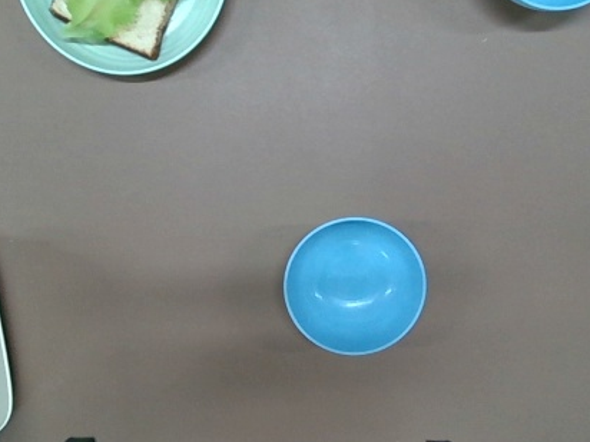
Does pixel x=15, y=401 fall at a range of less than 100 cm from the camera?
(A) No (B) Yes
B
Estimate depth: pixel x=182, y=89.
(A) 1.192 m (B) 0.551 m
B
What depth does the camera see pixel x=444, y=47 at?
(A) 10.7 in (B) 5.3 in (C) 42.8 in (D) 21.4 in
D
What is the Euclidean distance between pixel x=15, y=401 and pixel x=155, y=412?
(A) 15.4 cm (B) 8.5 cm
A
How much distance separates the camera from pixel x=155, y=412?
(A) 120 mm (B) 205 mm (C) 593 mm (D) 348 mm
C
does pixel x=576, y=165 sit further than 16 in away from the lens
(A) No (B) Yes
B
